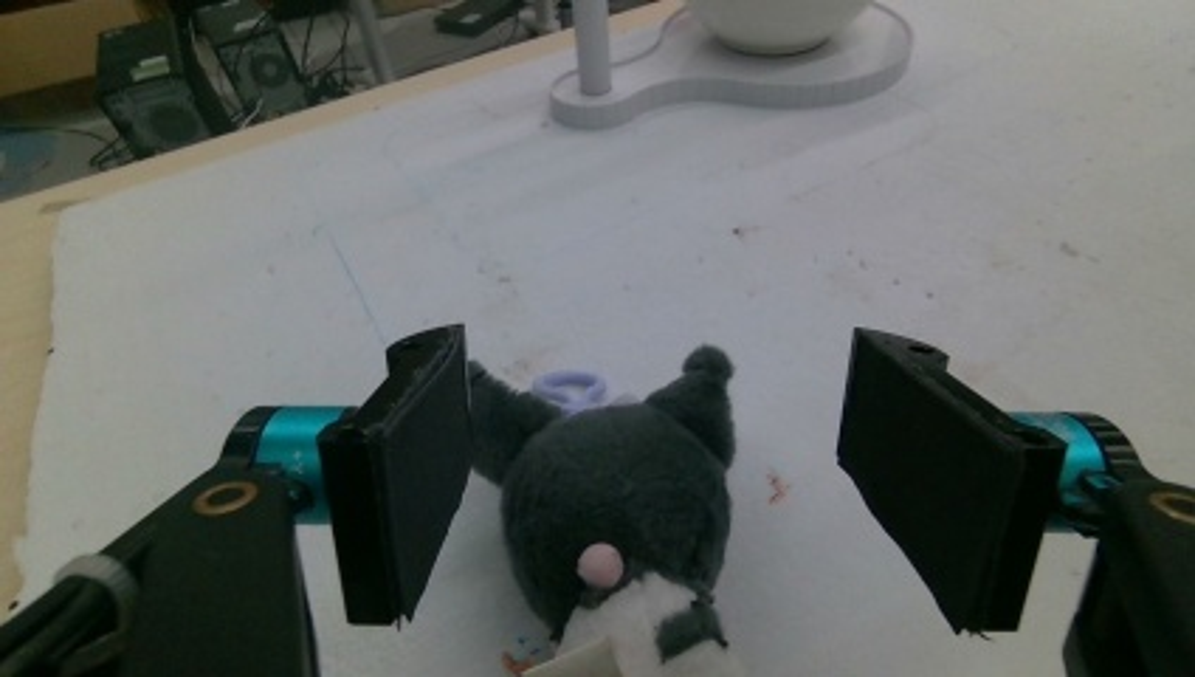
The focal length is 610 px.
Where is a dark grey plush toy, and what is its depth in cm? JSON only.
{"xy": [607, 472], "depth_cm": 15.0}
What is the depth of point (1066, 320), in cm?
24.2
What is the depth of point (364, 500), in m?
0.070
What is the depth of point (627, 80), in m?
0.384
